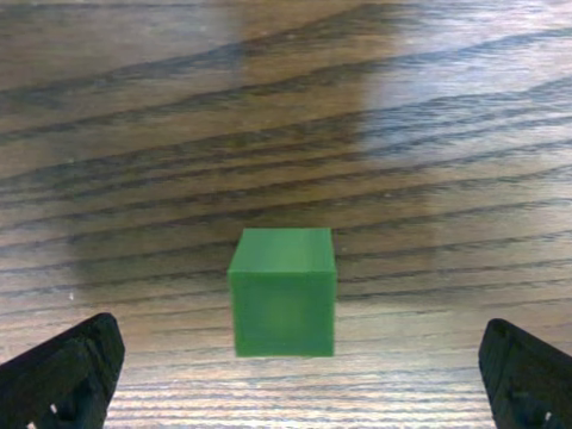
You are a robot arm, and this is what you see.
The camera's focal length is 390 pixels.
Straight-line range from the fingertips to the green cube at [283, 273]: 18 mm.
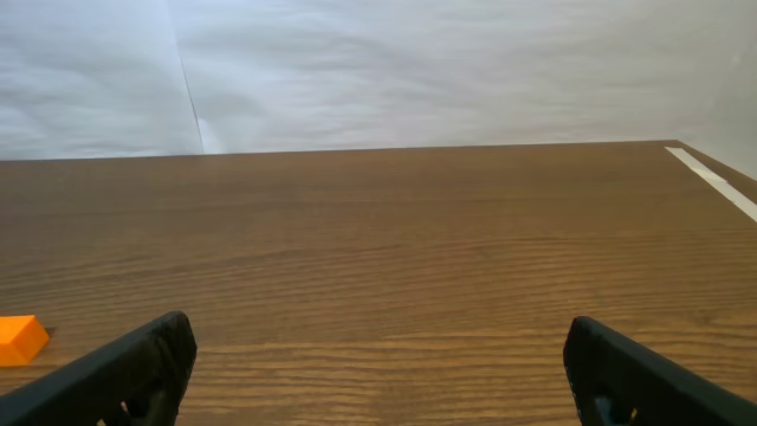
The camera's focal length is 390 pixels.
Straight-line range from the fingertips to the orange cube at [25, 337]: 334 mm.
